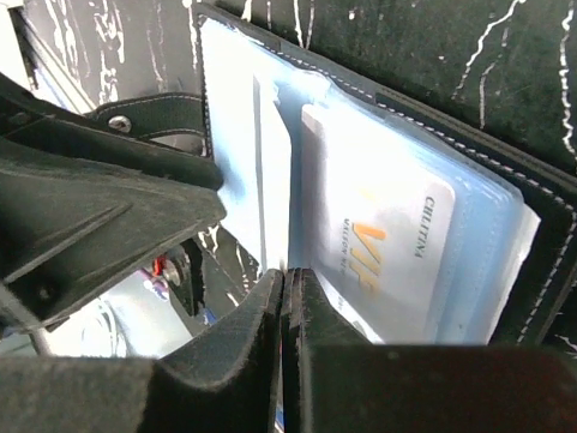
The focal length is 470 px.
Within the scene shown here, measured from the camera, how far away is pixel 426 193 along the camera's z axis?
10.4 centimetres

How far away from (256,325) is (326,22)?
0.086 metres

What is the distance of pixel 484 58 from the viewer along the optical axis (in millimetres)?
96

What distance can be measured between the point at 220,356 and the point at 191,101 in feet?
0.519

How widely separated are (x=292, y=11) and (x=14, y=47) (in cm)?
52.6

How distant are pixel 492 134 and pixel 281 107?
0.066 meters

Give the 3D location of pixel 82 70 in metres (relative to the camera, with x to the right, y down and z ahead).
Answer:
(-0.162, -0.115, 0.378)

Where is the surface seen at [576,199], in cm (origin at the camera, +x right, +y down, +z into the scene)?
(5.4, -0.3, 8.5)

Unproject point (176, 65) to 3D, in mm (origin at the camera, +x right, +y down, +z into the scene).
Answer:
(-52, -71, 225)

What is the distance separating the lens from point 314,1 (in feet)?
0.436

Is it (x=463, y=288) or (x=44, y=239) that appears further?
(x=44, y=239)

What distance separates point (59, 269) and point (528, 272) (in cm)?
16.2

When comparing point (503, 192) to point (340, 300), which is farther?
point (340, 300)

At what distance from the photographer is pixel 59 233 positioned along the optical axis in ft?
0.570

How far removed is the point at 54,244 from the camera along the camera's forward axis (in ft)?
0.561

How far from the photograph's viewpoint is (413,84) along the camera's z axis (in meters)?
0.114

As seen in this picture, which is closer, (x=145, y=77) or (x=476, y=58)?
(x=476, y=58)

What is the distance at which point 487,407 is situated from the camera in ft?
0.100

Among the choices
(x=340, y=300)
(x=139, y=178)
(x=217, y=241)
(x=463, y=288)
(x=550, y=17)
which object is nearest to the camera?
(x=550, y=17)

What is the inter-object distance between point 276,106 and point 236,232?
0.078 m

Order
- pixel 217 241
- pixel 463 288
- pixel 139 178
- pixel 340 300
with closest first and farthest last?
pixel 463 288
pixel 340 300
pixel 139 178
pixel 217 241

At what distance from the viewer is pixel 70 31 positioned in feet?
1.208

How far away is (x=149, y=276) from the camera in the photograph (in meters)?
0.443
